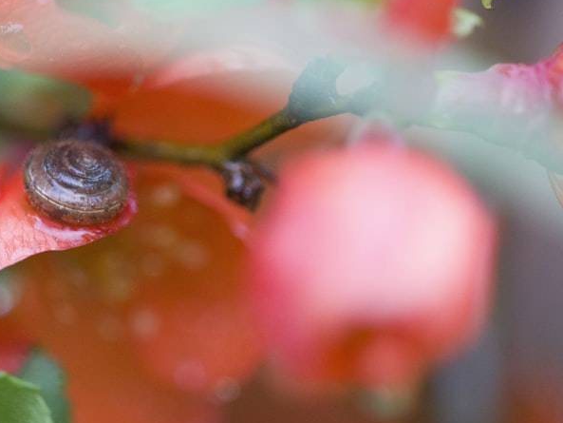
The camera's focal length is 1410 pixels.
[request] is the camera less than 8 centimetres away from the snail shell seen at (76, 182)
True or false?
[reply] False.
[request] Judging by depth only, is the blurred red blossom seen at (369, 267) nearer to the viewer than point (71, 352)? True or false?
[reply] True.
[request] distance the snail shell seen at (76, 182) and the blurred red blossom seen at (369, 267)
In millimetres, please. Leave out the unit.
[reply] 27
